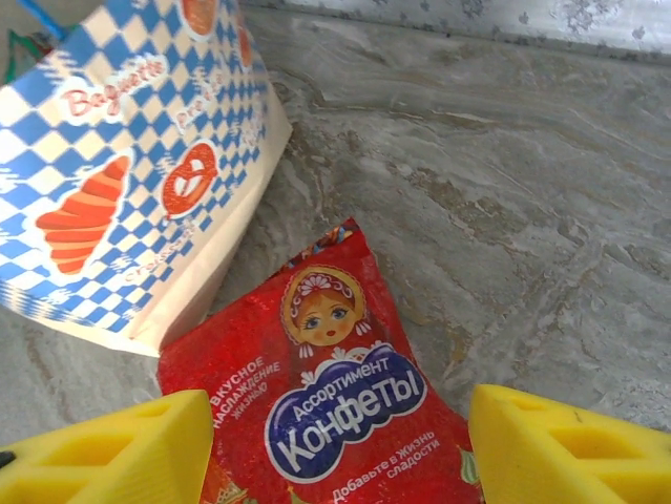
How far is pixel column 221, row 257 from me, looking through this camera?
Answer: 35.9 centimeters
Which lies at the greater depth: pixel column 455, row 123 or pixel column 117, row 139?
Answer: Pixel column 455, row 123
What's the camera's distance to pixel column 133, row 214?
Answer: 23.3 centimeters
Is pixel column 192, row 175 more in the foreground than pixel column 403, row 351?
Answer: Yes
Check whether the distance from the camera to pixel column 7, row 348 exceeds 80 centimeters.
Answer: No
